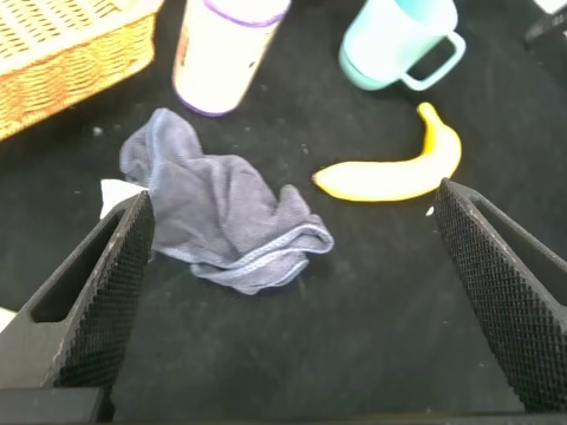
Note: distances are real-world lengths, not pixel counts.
Question: How far is it from the point at 302,43 over to the point at 229,125? Round it. Reply in plain English.
Answer: Roughly 14 cm.

Question: How far is the point at 60,360 from where the picture was taken? Round it. Reply in plain English.
Answer: Somewhere near 6 cm.

Question: camera to the point at 229,125 longer than camera to the point at 210,270?
Answer: Yes.

Question: How far away from the viewer does the point at 54,247 sit? Round it. Reply in plain English.
Answer: Approximately 25 cm.

Question: Please compute the straight-line distance between the point at 54,247 and the point at 210,270. Round it. Reply in plain English.
Answer: Estimated: 11 cm.

Question: From the camera, how far is the point at 212,233? Round it. Reply in plain English.
Answer: The depth is 26 cm.

Question: Please tell me the depth of the point at 220,280 as seen from the camera. Round it. Reply in plain English.
Answer: Depth: 26 cm.

Question: Give the depth of the point at 302,43 relative to the camera. Round it. Reply in plain English.
Answer: I'd say 40 cm.

